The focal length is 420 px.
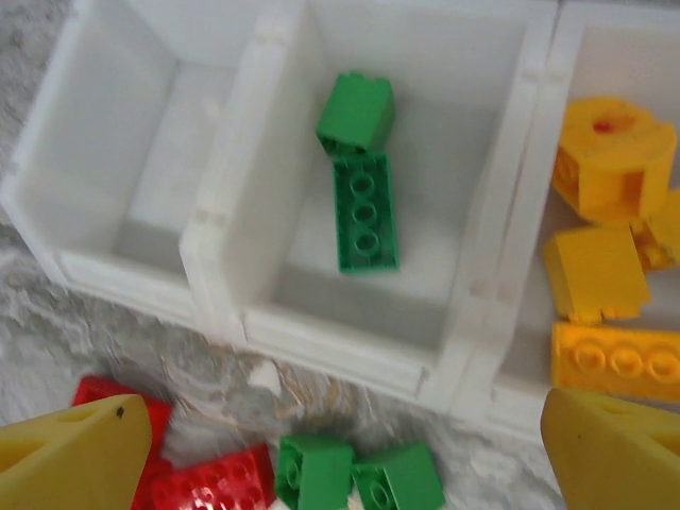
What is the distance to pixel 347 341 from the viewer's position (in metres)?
0.195

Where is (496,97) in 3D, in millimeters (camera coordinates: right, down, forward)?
(85, -87, 227)

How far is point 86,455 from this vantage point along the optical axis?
7.3cm

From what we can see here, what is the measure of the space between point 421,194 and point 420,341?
0.277ft

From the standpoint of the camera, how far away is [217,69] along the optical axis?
0.940 feet

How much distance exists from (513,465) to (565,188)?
14.4 centimetres

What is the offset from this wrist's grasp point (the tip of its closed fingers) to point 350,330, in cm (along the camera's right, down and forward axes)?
(0.3, 0.2, 11.1)

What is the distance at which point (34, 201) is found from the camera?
0.716ft

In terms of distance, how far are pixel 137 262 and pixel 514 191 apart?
0.227 meters

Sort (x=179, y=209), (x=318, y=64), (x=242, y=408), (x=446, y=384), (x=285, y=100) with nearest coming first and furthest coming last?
1. (x=446, y=384)
2. (x=285, y=100)
3. (x=318, y=64)
4. (x=242, y=408)
5. (x=179, y=209)

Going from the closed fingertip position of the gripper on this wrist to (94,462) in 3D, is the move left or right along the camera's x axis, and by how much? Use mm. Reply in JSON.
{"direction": "left", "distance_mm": 46}

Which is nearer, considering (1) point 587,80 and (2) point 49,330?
(1) point 587,80

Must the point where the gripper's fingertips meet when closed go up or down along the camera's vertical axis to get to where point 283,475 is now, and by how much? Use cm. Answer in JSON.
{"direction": "down", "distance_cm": 8.4}

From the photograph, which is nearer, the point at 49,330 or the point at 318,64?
the point at 318,64

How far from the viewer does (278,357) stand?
8.42 inches

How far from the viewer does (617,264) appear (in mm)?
186

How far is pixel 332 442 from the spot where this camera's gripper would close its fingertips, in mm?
146

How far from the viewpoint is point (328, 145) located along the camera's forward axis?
24.3 cm

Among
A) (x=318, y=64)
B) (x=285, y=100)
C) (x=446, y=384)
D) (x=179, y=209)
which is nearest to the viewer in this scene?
(x=446, y=384)

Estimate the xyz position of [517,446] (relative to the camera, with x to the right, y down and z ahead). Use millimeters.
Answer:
(92, 99, 214)

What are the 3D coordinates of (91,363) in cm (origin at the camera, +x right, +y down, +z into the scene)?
(-16.4, 7.1, 27.0)

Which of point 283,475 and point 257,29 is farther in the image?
point 283,475

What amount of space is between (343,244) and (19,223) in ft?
0.570

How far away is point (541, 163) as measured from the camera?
0.158 m

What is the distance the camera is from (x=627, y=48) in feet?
0.554

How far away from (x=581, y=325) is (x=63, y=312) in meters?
0.318

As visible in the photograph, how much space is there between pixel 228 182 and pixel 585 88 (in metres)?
0.173
